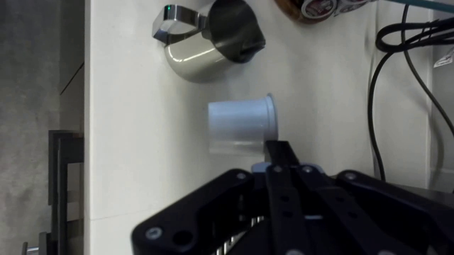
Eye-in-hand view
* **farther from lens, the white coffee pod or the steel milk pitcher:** steel milk pitcher
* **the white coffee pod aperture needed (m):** 0.046
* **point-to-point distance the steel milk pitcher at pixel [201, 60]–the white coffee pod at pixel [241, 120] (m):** 0.114
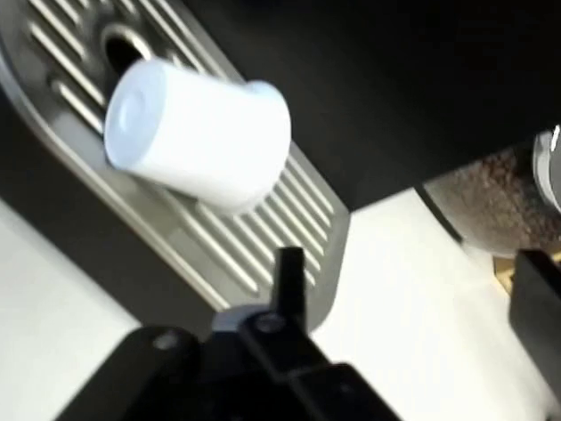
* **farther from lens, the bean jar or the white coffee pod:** bean jar
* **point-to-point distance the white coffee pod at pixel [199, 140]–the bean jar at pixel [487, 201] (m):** 0.395
